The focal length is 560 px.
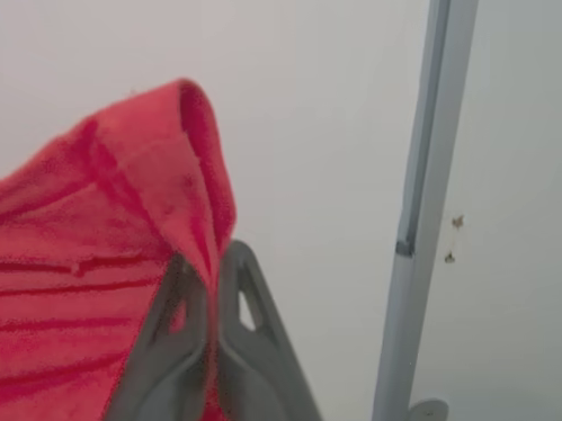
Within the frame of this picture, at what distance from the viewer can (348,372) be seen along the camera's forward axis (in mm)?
550

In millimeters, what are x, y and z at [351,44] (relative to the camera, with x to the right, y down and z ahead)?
(50, -120, 403)

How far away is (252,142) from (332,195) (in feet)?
0.276

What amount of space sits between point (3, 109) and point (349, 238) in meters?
0.289

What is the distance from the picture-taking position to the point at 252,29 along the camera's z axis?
371mm

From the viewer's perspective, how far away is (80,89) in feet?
1.144

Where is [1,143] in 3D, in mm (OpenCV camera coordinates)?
(-184, -43, 344)

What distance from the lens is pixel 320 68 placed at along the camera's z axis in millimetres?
401

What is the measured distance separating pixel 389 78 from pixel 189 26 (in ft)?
0.528

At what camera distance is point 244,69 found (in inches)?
15.02

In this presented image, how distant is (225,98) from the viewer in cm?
38.8

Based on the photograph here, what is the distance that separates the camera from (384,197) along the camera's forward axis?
47.9 centimetres

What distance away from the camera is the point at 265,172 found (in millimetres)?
423

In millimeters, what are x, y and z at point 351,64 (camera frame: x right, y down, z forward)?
(51, -107, 410)

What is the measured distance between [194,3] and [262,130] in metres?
0.103

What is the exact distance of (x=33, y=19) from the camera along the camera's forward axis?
32.0 centimetres
